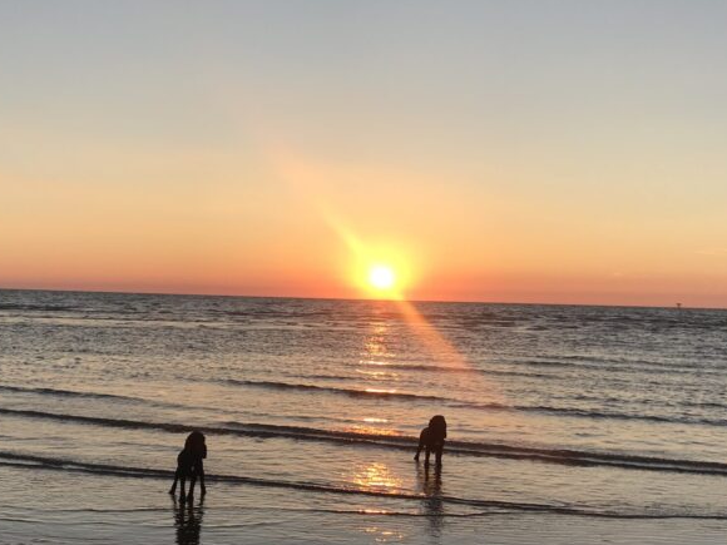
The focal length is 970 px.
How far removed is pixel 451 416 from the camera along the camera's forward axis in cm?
3144

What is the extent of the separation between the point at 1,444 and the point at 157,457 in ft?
13.2

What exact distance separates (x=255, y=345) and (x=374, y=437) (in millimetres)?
41261

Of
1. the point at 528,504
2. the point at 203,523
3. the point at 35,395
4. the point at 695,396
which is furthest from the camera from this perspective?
the point at 695,396

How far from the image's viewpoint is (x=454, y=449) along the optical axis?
24786 millimetres

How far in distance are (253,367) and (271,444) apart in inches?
900

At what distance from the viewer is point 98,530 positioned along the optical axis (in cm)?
1429

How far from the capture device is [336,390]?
123ft

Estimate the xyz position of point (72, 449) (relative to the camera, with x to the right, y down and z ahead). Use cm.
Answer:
(-685, 415, 2205)

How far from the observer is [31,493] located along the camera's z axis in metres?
16.9

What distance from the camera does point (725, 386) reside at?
147 ft

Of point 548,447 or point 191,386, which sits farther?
point 191,386

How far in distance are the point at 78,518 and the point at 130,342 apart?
161 feet

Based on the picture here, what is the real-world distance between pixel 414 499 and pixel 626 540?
14.2ft

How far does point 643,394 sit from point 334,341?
39.3m

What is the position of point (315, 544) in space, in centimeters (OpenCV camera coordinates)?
(-71, 404, 1413)

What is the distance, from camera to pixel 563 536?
15439 millimetres

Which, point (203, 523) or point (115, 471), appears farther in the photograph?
point (115, 471)

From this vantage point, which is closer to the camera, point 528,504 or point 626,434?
point 528,504

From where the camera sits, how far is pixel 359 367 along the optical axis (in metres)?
49.8

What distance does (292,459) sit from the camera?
2219 centimetres

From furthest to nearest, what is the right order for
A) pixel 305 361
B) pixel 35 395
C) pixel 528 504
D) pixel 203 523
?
1. pixel 305 361
2. pixel 35 395
3. pixel 528 504
4. pixel 203 523

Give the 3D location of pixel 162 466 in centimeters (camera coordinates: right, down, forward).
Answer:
(-434, 420, 2040)
